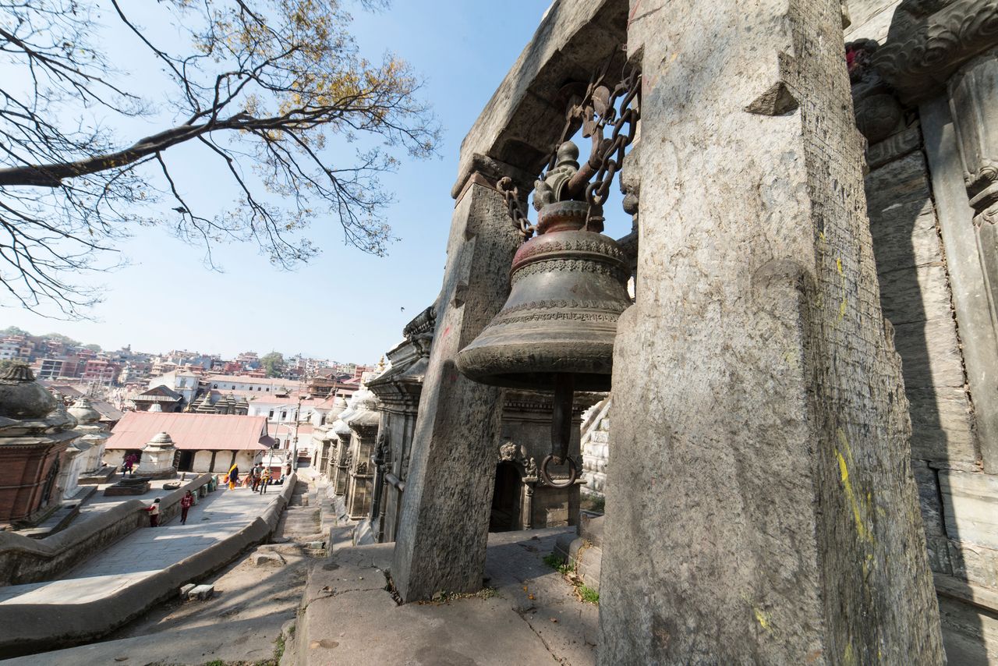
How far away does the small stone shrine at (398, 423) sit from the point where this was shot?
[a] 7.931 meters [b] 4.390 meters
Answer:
[b]
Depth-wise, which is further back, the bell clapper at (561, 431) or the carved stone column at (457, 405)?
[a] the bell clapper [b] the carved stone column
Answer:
[b]
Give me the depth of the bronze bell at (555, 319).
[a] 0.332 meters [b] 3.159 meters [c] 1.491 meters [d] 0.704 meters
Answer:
[c]
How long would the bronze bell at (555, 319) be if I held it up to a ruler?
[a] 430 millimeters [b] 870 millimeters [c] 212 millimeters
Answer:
[b]
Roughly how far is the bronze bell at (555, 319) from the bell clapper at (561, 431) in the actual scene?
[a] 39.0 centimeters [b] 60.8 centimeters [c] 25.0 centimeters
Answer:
[a]
